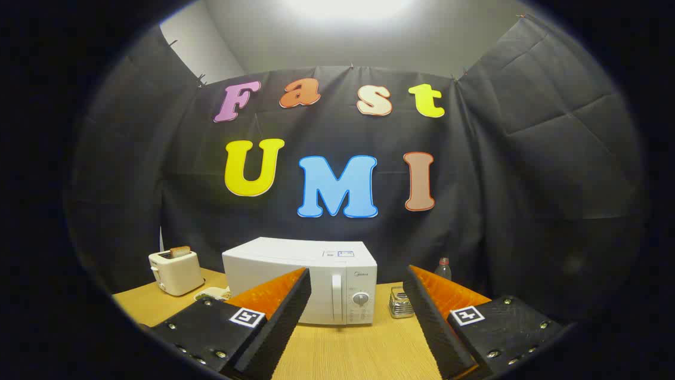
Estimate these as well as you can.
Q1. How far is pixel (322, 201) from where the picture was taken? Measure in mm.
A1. Roughly 847 millimeters.

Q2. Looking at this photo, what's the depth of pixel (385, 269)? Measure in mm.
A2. Somewhere near 773 millimeters.

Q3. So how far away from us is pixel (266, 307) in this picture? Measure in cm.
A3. Close to 8.4 centimeters.

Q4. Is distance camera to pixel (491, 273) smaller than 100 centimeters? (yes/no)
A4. yes

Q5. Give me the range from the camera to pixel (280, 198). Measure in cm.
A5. Looks like 85.8 centimeters.

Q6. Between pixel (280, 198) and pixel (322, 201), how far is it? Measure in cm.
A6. They're about 19.2 centimeters apart.

